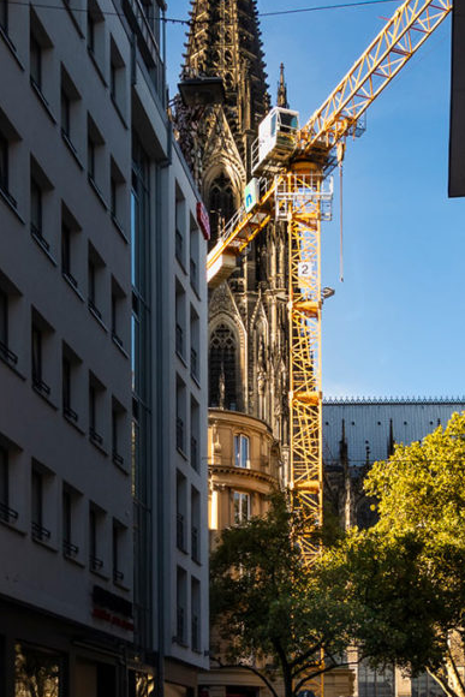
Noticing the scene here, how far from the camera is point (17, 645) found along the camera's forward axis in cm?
2811

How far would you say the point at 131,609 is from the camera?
38029 millimetres

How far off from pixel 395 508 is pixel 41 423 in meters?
47.9

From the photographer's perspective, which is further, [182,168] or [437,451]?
[437,451]

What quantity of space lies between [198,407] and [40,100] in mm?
23059

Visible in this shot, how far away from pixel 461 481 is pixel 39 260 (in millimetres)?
48541

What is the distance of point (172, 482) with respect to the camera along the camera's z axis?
149 ft

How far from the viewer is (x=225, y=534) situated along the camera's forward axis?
225ft

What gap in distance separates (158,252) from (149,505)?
646 cm

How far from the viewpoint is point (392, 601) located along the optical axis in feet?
227

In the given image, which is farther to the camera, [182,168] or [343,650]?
[343,650]

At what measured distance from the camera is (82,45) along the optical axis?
33.6 metres

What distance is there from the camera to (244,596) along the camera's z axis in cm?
6625

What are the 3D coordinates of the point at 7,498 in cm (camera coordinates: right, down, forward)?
(-351, 234, 2717)

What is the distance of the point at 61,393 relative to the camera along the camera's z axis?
31313 millimetres

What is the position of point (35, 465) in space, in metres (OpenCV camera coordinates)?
(-3.32, 1.97, 29.28)

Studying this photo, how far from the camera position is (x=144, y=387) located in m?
42.3

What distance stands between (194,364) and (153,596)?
1003 centimetres

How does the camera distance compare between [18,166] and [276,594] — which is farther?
[276,594]

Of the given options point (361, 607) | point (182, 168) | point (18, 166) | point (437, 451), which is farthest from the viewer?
point (437, 451)

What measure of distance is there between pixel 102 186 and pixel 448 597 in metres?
38.8

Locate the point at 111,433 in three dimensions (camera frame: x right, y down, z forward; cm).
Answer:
(-256, 179, 3657)

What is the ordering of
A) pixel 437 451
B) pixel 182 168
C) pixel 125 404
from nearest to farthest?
pixel 125 404, pixel 182 168, pixel 437 451
